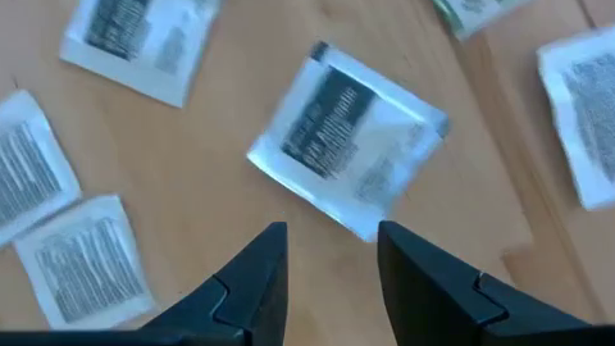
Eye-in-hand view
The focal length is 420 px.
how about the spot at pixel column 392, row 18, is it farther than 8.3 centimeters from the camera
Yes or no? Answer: yes
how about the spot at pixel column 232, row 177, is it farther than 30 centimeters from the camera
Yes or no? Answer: no
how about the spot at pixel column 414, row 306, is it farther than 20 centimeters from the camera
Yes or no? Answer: no
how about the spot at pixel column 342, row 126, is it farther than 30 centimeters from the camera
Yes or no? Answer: no
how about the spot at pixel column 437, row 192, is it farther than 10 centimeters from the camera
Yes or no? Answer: yes
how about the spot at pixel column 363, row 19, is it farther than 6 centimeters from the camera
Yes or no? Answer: yes
